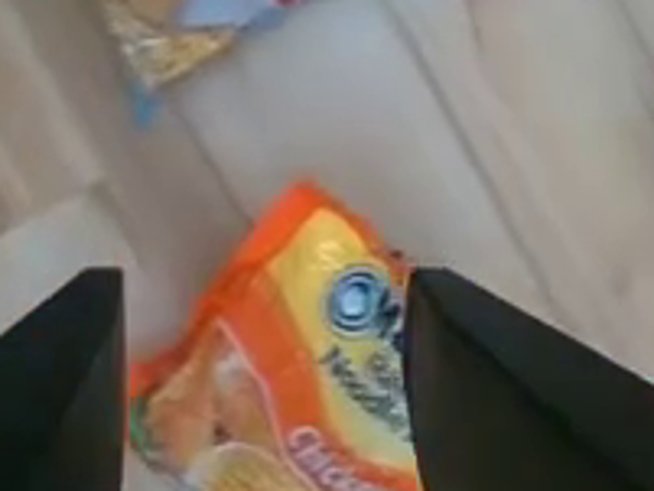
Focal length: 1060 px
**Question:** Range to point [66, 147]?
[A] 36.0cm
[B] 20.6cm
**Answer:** A

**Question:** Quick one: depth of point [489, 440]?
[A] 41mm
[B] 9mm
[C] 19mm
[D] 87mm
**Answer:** D

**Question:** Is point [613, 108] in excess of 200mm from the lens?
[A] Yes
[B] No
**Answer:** A

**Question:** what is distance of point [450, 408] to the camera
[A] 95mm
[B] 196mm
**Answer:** A

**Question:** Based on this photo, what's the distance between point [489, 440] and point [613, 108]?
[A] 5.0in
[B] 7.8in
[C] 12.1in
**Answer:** C

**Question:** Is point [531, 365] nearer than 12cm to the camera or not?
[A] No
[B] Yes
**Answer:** B

